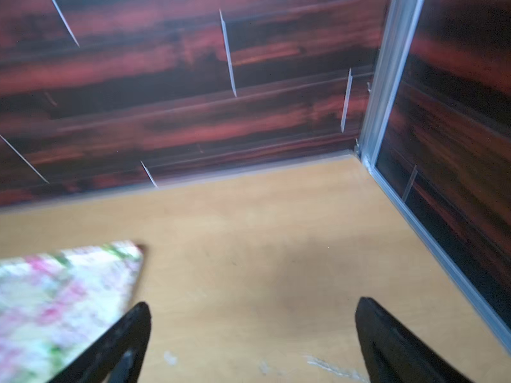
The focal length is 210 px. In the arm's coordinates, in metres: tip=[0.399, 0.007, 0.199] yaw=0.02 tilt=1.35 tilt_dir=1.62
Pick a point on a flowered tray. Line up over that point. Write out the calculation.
Flowered tray: pixel (32, 298)
Going straight down, the gripper lands: below the image
Error right in the image: about -0.351 m
Error up in the image: about 0.106 m
Image right, in the arm's axes = (cos(yaw), sin(yaw)) = (cos(0.02), sin(0.02)) = (1.000, 0.020)
Image up, in the arm's axes = (-sin(yaw), cos(yaw)) = (-0.020, 1.000)
Move = error right * image right + error up * image up = -0.351 * (1.000, 0.020) + 0.106 * (-0.020, 1.000) = (-0.353, 0.099) m
Target = tip + move = (0.399, 0.007) + (-0.353, 0.099) = (0.046, 0.106) m
Distance to move = sqrt((-0.353)^2 + 0.099^2) = 0.367 m
Lined up to begin with (within 0.02 m)? 0.367 >= 0.02, so no
